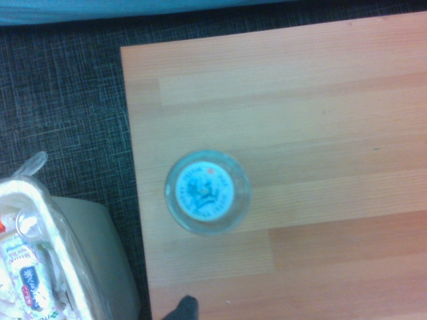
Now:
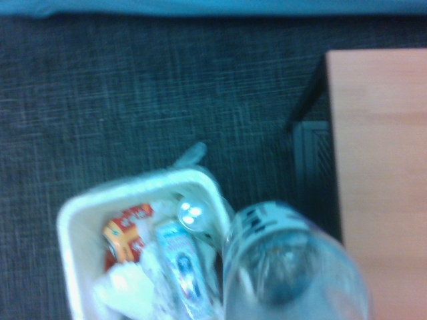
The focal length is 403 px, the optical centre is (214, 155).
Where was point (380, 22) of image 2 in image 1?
[254, 20]
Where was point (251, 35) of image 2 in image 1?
[130, 41]
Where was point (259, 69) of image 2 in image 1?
hidden
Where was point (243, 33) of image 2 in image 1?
[122, 39]
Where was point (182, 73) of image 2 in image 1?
[63, 83]
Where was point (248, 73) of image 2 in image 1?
hidden
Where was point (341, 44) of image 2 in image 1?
hidden
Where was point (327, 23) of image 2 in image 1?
[203, 24]
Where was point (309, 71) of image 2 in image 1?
hidden
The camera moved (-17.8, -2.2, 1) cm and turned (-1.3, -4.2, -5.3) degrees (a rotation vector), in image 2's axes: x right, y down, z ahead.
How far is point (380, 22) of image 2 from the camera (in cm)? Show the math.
Same point in image 1: (254, 20)
Lens distortion: small
With the camera's turn undone = (254, 20) rotated by (1.3, 4.2, 5.3) degrees = (298, 14)
Shift in x = 298 − 380 = -82 px
Pixels from centre = 298 − 214 = 84 px
Depth = (focal length × move right − pixels from centre × move ahead) / shift = (403 × (-17.8) − 84 × 1) / (-82) = (-7173.4 − 84) / (-82) = -7257.4 / (-82) = 88.5 cm
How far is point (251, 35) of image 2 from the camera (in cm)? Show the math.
Same point in image 1: (130, 41)
Lens distortion: small
With the camera's turn undone = (130, 41) rotated by (1.3, 4.2, 5.3) degrees = (171, 27)
Shift in x = 171 − 251 = -80 px
Pixels from centre = 171 − 214 = -43 px
Depth = (focal length × move right − pixels from centre × move ahead) / shift = (403 × (-17.8) − (-43) × 1) / (-80) = (-7173.4 − (-43)) / (-80) = -7130.4 / (-80) = 89.1 cm
